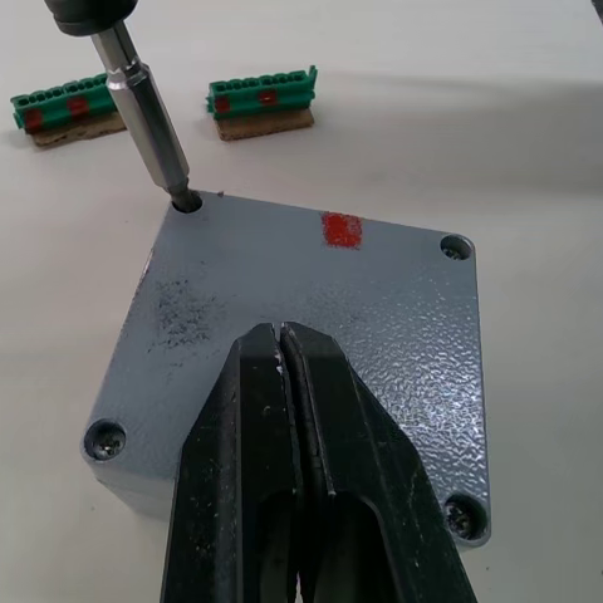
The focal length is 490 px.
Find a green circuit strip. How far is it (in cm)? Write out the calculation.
Position in the image: (259, 94)
Edges: (208, 104), (314, 86)
Span in the image = √((314 − 208)² + (104 − 86)²) = 108 px
Real span ≈ 4.5 cm
Depth = focal length × real span ÷ span in the image = 490 × 4.5 ÷ 108 = 20.4 cm
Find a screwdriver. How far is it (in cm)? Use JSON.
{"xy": [97, 19], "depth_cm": 7.7}
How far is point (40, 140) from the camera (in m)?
0.20
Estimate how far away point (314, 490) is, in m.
0.06
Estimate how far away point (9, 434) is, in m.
0.14
